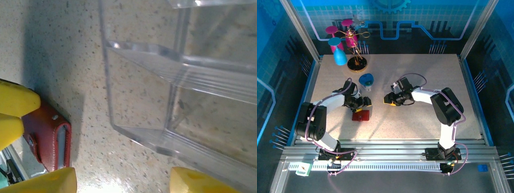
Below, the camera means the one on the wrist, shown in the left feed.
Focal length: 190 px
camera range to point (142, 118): 0.129 meters
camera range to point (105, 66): 0.147 meters
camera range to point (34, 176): 0.332 meters
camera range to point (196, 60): 0.098 meters
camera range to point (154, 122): 0.121 meters
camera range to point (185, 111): 0.106 meters
